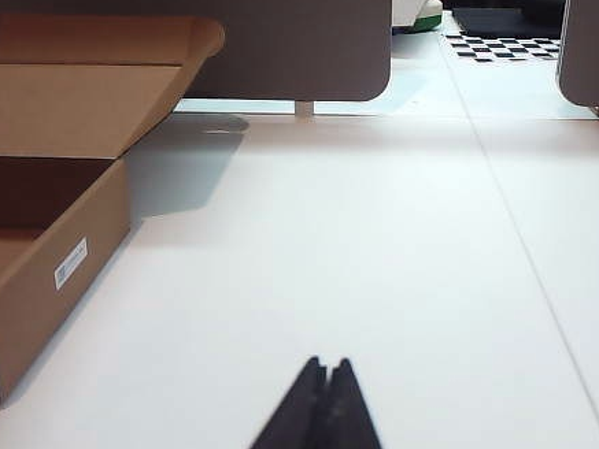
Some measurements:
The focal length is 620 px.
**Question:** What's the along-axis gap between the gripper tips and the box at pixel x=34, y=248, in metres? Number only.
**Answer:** 0.201

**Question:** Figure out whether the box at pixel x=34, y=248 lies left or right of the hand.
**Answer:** left

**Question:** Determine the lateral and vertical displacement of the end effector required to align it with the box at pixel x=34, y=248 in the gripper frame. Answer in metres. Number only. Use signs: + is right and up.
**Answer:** -0.193, -0.151

